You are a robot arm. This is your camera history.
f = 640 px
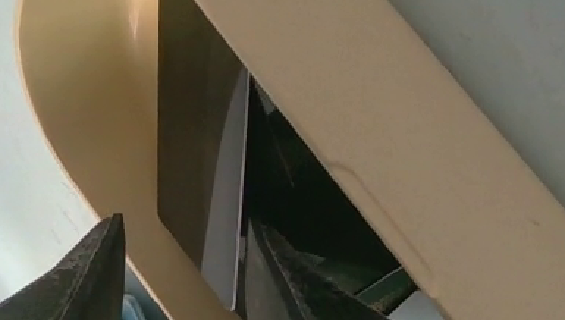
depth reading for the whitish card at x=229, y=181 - 15.1 centimeters
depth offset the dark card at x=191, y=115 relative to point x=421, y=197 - 4.9 centimeters
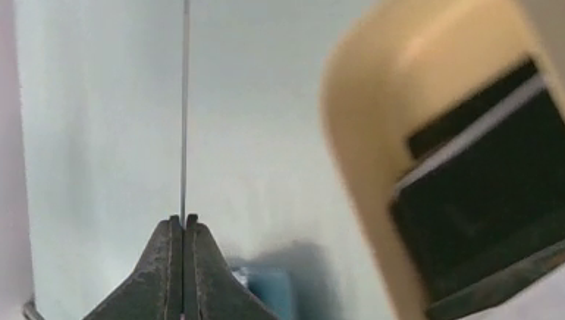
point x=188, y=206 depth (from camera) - 46.5 centimeters
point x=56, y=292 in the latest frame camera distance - 77.3 centimeters
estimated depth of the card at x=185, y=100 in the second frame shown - 45.2 centimeters
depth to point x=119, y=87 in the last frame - 54.2 centimeters
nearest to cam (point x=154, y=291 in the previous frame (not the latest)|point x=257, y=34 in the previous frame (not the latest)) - point x=257, y=34 in the previous frame (not the latest)
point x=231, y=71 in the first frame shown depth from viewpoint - 13.8 centimeters
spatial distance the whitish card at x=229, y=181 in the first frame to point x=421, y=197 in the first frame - 5.5 centimeters
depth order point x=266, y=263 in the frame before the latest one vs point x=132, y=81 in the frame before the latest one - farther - point x=132, y=81 in the frame before the latest one
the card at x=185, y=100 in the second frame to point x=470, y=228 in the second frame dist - 26.3 centimeters
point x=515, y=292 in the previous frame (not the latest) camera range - 10.9 centimeters
